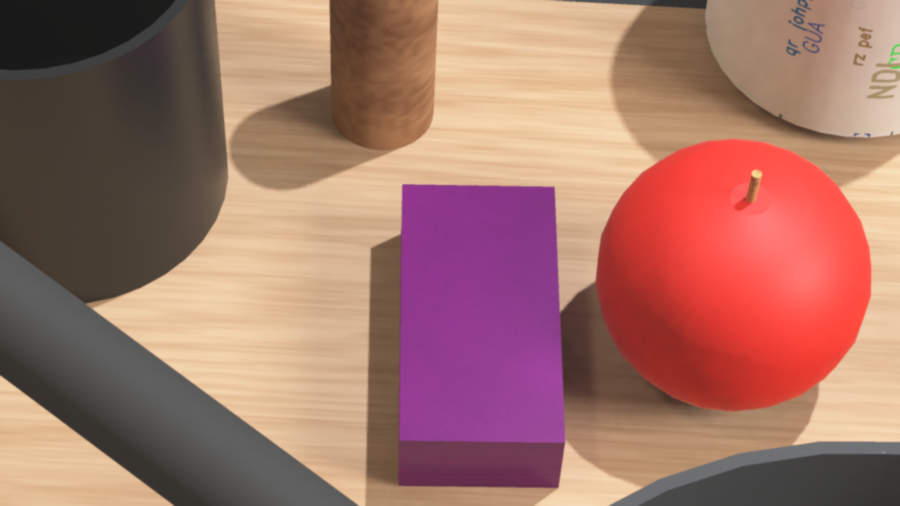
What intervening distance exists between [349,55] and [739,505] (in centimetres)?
20.4

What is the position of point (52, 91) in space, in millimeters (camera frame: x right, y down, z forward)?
(-96, -39, 531)

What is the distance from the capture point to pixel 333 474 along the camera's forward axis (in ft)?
1.887

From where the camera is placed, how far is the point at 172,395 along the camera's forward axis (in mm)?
437

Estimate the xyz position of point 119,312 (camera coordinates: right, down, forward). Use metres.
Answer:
(-0.090, 0.016, 0.603)

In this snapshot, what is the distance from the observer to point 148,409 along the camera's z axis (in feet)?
1.425

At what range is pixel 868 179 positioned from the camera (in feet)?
2.095

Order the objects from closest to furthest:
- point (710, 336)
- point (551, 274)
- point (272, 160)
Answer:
point (710, 336), point (551, 274), point (272, 160)

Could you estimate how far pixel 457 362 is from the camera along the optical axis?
569 millimetres

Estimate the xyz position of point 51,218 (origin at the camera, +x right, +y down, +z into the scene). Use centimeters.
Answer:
(-10.3, -0.9, 57.2)

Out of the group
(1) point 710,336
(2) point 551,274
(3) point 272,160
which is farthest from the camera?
(3) point 272,160

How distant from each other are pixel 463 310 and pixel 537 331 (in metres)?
0.020

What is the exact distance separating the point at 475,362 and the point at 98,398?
154 millimetres

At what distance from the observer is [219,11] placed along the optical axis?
66.8 centimetres

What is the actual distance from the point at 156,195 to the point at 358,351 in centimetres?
6.9

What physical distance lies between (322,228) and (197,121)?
2.33 inches

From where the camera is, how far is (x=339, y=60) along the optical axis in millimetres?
616

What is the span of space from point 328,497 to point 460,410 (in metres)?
0.130

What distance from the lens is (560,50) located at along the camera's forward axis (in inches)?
26.13

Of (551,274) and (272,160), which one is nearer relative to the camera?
(551,274)

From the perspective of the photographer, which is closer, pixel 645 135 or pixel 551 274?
pixel 551 274

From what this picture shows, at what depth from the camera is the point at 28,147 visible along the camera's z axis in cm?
54.7

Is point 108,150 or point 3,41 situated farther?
point 3,41
